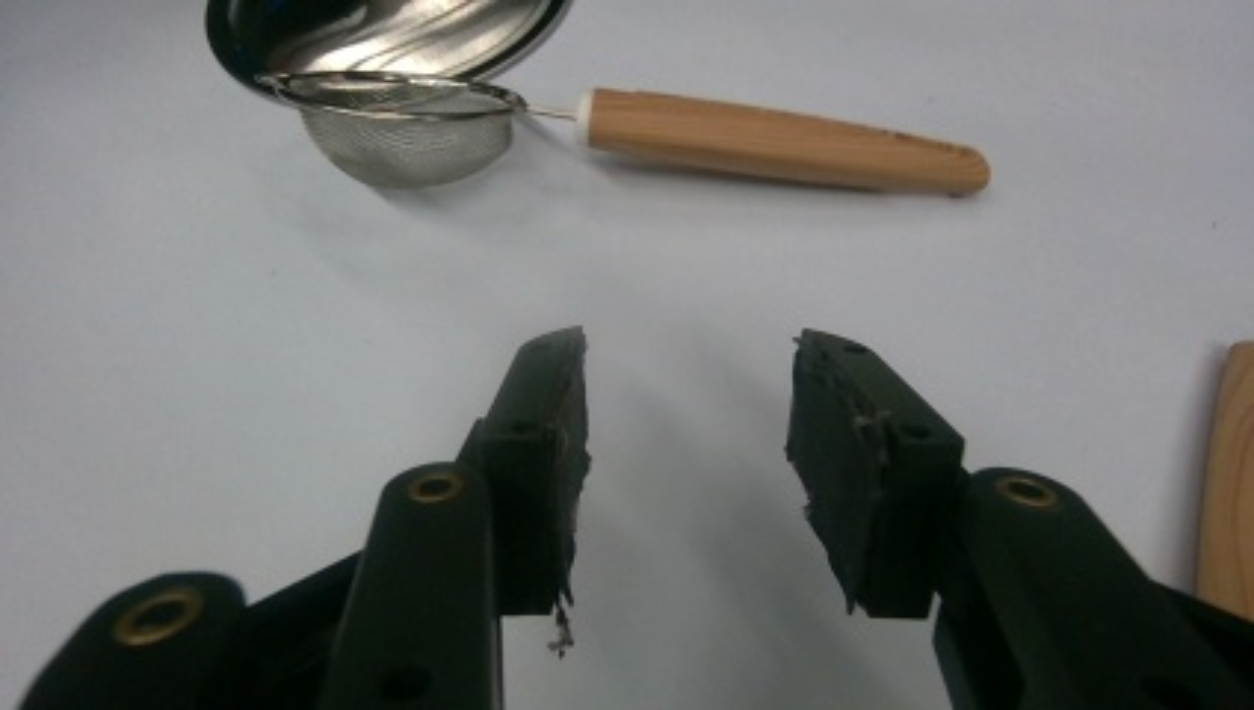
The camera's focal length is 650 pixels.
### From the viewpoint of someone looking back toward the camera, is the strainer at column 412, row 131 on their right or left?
right

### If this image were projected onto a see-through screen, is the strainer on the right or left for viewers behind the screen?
right

